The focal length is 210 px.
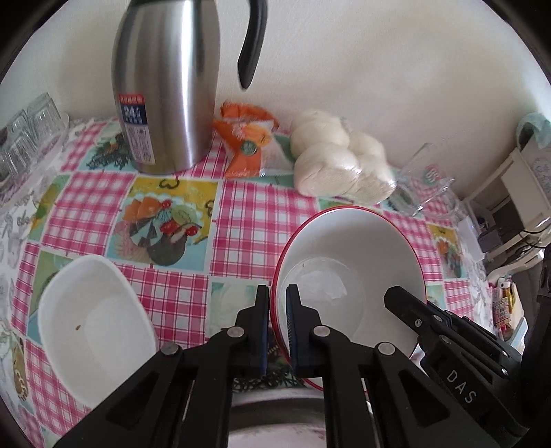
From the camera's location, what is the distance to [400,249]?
138 mm

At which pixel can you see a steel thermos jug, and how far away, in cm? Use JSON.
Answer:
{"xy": [165, 86], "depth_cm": 14.2}

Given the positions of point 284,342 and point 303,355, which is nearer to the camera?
point 303,355

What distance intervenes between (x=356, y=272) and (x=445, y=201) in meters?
0.43

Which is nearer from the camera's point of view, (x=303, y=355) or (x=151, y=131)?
(x=303, y=355)

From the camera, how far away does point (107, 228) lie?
185 mm

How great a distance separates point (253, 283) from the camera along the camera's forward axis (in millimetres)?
205

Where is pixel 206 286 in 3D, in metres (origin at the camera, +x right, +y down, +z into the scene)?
(-0.066, 0.048, 0.192)

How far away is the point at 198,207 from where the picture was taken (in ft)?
0.75

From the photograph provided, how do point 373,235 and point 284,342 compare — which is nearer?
point 284,342

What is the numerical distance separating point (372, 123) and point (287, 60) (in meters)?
0.20

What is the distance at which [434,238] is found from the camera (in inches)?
12.48

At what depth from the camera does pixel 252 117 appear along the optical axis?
0.27m

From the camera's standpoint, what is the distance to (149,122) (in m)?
0.17

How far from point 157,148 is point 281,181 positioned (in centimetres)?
16.4

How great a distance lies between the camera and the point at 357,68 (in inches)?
9.66

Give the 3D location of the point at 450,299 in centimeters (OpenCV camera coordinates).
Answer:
(31.0, 11.0, 26.4)

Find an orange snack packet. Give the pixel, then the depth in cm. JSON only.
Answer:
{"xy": [248, 145], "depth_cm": 23.3}

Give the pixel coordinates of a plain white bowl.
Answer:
(93, 327)

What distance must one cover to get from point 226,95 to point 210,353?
370 mm
